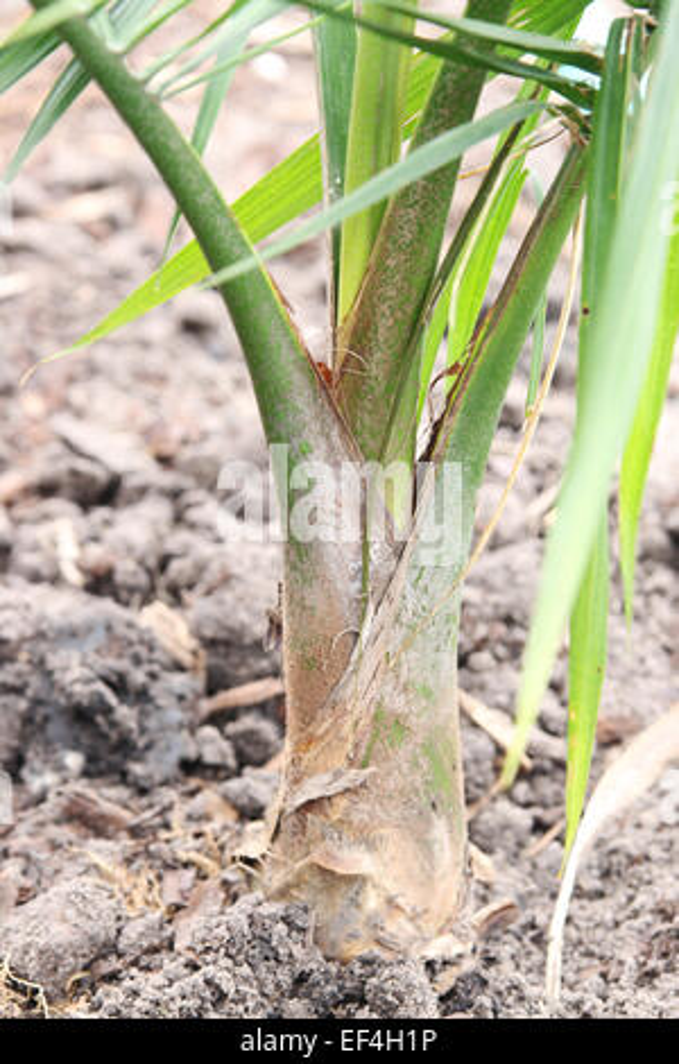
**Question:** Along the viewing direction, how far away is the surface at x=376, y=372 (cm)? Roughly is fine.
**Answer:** roughly 72 centimetres

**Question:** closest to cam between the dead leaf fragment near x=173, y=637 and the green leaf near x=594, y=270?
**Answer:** the green leaf

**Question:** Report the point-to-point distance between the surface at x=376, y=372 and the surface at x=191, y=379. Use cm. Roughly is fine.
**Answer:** roughly 63 centimetres

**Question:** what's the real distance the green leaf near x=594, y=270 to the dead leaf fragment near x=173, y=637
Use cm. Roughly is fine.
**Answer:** roughly 48 centimetres

